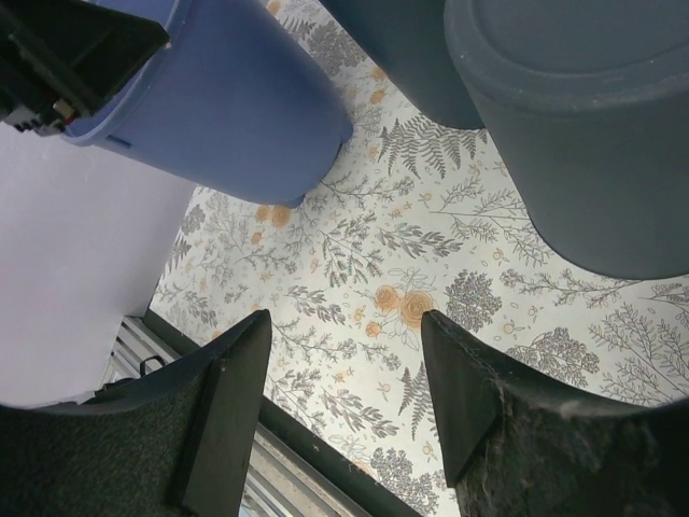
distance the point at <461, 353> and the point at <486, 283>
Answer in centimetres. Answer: 33.6 cm
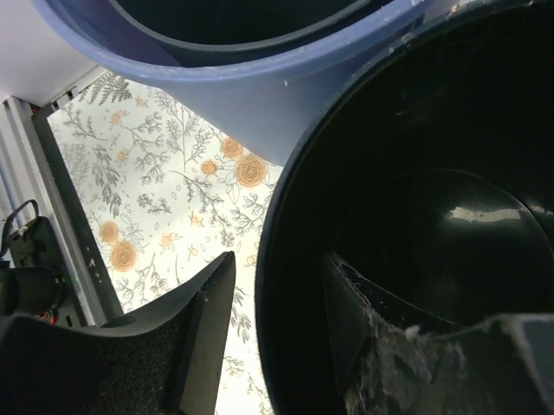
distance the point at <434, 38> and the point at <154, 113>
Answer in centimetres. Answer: 41.2 cm
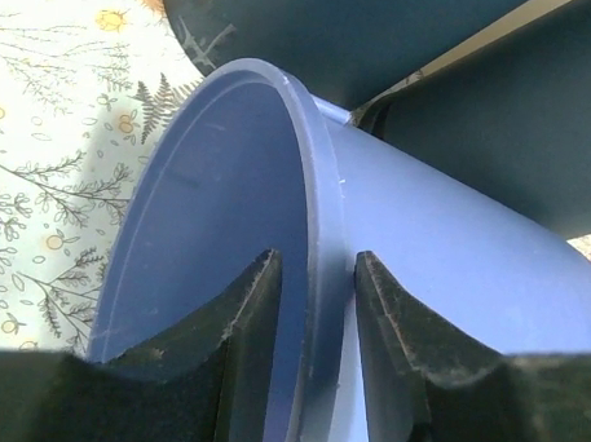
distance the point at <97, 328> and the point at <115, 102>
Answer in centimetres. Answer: 16.9 cm
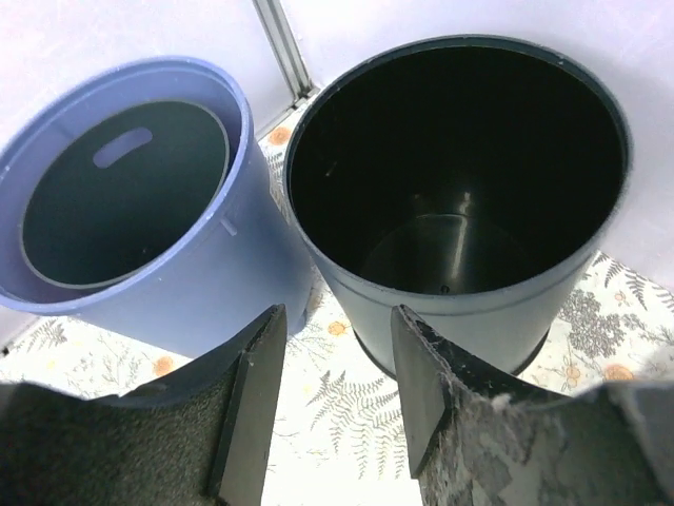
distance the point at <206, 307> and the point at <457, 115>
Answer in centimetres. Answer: 27.3 cm
